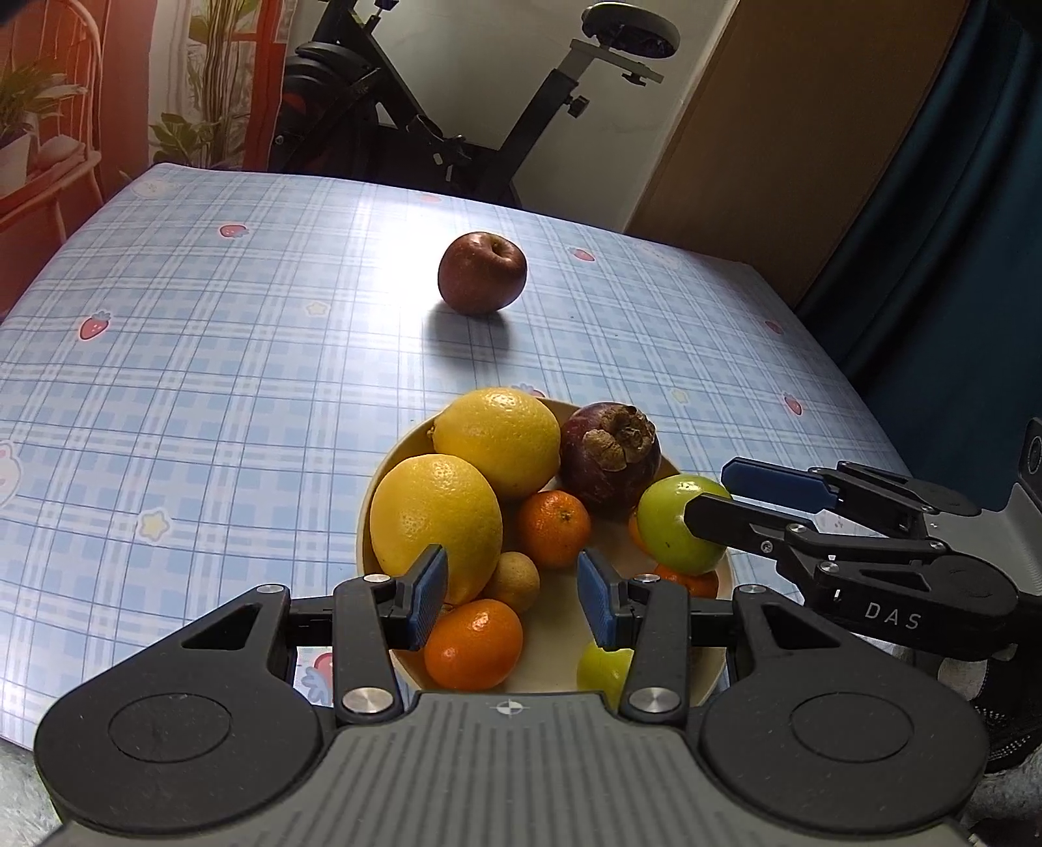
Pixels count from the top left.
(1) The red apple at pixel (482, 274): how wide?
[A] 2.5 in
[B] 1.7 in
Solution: A
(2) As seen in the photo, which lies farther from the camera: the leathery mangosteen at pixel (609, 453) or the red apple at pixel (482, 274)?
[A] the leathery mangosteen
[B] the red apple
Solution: B
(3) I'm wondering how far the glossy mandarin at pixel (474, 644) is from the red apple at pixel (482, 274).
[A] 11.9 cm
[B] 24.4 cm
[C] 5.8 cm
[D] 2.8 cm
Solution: B
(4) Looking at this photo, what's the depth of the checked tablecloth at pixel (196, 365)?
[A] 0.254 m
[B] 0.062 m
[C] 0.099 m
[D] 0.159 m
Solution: A
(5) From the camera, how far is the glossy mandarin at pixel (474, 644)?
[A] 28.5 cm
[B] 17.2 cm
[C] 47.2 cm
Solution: B
